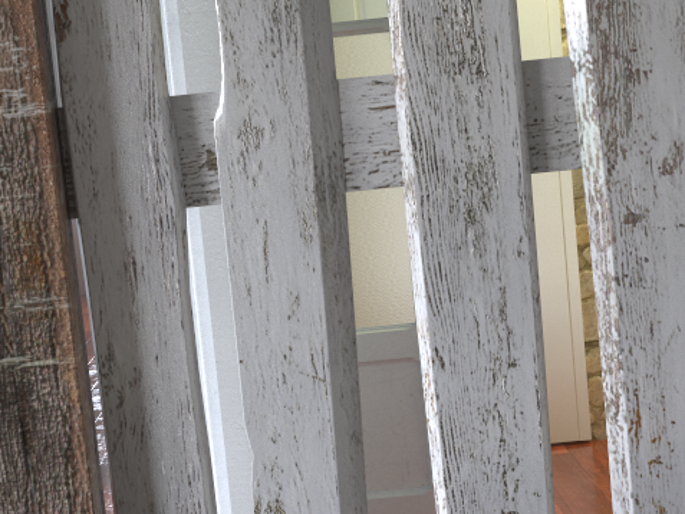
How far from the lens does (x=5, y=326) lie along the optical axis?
4.24 feet

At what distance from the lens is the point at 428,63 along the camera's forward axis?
1.32 metres

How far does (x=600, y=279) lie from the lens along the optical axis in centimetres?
137

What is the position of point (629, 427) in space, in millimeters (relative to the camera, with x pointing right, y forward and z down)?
(306, 1373, 182)

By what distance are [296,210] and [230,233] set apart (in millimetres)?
74

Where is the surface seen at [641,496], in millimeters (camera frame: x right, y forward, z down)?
(320, 1381, 257)

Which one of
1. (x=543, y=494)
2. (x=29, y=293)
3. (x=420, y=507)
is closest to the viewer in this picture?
(x=29, y=293)

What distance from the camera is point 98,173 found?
4.33 feet

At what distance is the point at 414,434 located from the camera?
3767 mm

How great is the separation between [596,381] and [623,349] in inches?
145

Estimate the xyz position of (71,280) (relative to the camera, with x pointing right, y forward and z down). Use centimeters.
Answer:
(-28, 131, 2)

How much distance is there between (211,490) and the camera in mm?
1374

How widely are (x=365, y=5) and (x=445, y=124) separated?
2.36 m

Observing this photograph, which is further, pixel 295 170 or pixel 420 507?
pixel 420 507

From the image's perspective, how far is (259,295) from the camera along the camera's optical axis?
1342mm

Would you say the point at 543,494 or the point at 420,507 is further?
the point at 420,507

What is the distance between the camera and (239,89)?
132cm

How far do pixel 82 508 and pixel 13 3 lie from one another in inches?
20.6

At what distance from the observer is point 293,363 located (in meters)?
1.35

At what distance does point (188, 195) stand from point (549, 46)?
3649 mm

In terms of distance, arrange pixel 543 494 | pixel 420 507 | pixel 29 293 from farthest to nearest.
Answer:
pixel 420 507 → pixel 543 494 → pixel 29 293

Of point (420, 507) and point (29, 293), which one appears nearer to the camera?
point (29, 293)

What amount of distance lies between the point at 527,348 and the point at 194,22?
0.58 metres
